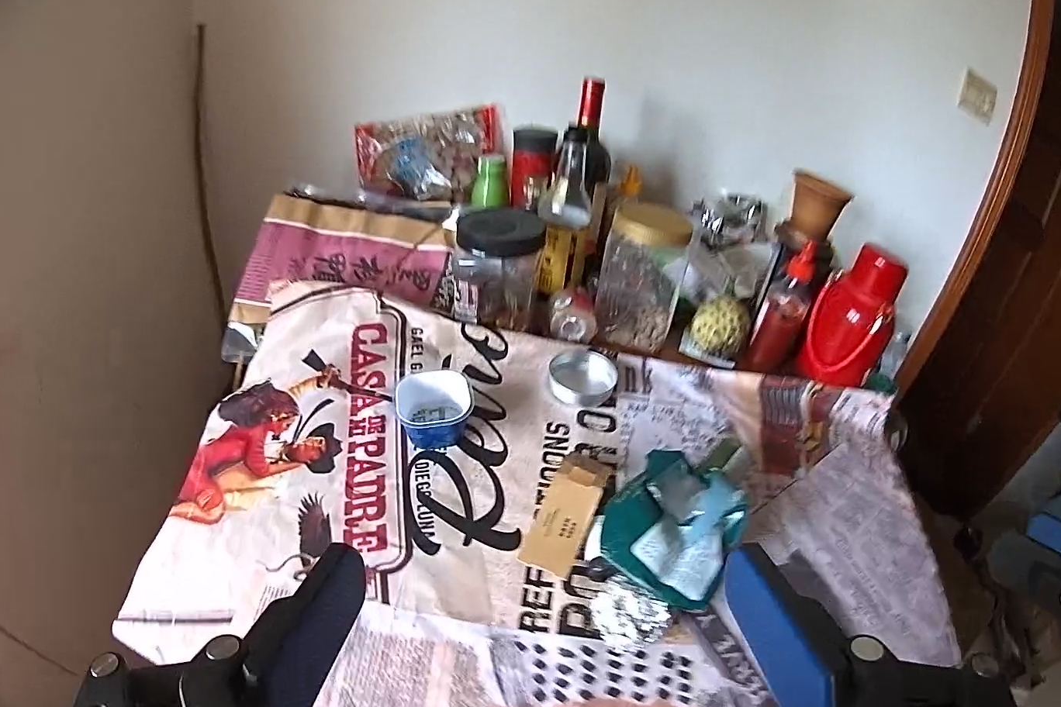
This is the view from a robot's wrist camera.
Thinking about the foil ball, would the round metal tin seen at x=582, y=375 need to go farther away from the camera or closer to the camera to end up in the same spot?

closer

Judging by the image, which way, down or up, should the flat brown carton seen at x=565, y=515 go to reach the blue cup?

up

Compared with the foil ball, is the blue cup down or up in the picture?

up

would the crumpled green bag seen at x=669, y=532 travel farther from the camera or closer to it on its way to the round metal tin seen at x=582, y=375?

farther

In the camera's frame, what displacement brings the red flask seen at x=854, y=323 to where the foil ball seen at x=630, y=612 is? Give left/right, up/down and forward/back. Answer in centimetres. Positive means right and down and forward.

-29.0, 23.5, -15.1

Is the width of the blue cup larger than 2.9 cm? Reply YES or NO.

YES

